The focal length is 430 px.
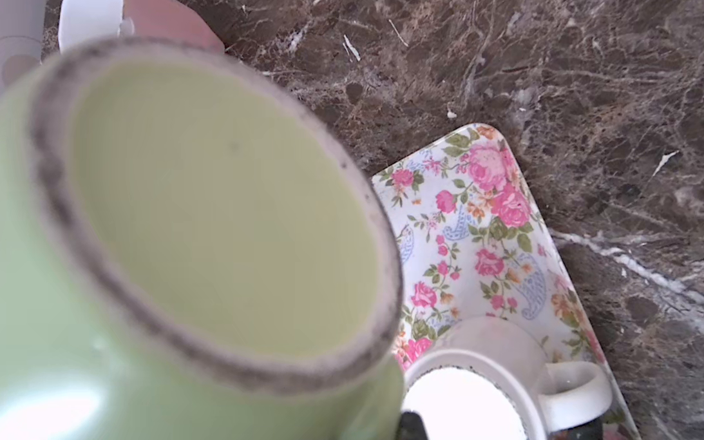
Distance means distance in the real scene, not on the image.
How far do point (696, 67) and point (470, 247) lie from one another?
16.8 centimetres

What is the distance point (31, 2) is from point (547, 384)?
779 mm

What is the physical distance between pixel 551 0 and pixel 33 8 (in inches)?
27.52

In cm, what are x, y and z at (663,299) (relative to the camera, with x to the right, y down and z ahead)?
(18.4, 4.4, 24.7)

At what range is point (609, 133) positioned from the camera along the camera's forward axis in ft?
0.848

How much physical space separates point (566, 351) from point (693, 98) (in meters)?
0.161

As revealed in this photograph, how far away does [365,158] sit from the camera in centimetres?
34.6

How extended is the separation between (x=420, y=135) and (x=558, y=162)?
0.099m

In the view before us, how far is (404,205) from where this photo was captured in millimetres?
327

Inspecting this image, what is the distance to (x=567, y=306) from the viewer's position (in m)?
0.268

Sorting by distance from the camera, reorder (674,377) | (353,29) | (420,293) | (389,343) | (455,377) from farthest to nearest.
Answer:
1. (353,29)
2. (420,293)
3. (674,377)
4. (455,377)
5. (389,343)

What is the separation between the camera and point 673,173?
0.242m

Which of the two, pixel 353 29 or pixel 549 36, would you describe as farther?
pixel 353 29

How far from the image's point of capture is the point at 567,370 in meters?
0.249

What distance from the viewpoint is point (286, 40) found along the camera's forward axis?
38.4cm

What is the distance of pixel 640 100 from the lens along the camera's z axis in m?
0.250

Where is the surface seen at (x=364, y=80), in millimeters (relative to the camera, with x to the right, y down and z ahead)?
(11, -107, 346)

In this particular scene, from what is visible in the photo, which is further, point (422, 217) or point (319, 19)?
point (319, 19)

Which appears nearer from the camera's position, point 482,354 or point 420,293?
point 482,354

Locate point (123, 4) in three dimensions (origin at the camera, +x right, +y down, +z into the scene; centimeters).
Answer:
(-16.4, -14.7, 31.6)

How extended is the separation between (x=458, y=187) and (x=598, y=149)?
92 mm

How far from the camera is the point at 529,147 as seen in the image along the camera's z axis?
283 millimetres

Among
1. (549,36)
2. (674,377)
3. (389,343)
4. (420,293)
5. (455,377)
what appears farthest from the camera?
(420,293)
